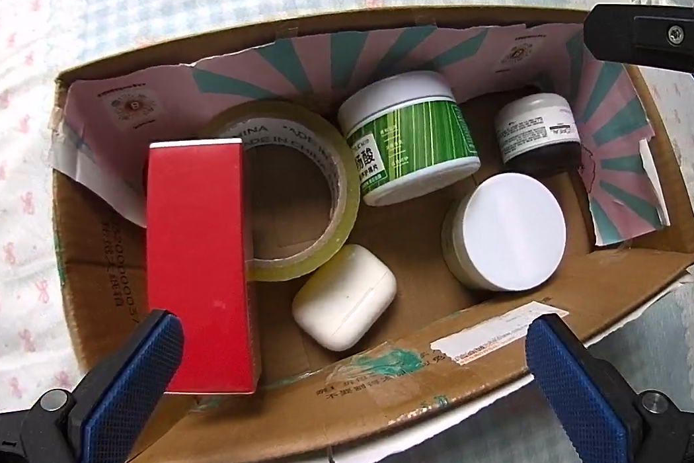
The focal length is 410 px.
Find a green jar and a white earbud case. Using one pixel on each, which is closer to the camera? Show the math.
Green jar: at (410, 135), depth ~ 19.8 cm
White earbud case: at (345, 297), depth ~ 21.8 cm
Compare the depths: 19.8 < 21.8
Closer to the camera: green jar
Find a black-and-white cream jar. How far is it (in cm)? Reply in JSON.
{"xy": [539, 133], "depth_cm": 22.8}
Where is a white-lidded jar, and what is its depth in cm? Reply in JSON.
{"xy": [509, 241], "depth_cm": 21.8}
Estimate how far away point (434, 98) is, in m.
0.204
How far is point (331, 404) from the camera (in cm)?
15.6
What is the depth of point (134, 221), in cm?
19.0
